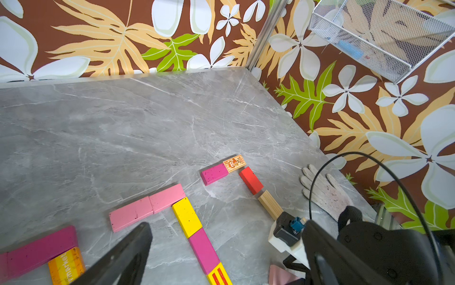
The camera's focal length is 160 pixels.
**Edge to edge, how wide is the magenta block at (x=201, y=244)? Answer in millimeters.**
About 31mm.

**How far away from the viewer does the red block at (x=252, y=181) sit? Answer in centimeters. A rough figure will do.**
Maybe 39cm.

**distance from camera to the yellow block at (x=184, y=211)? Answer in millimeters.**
The depth is 295mm.

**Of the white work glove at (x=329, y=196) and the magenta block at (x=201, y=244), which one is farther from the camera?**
It's the white work glove.

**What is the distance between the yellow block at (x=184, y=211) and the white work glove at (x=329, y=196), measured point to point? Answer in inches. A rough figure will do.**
Around 17in.

